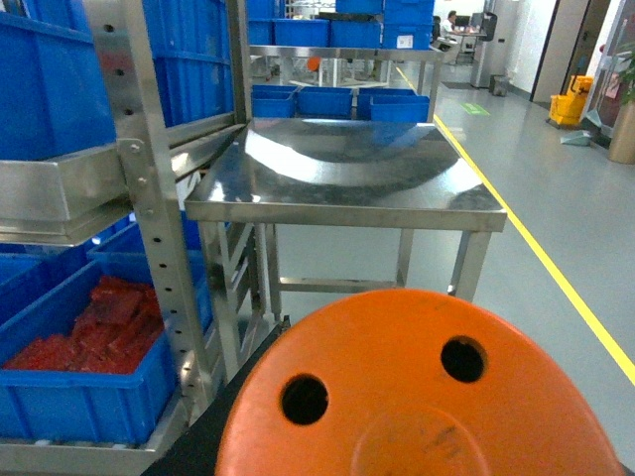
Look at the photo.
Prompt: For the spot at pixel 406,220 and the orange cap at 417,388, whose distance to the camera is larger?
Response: spot at pixel 406,220

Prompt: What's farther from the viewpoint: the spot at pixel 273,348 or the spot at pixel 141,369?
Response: spot at pixel 141,369

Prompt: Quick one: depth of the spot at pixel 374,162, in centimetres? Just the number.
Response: 89

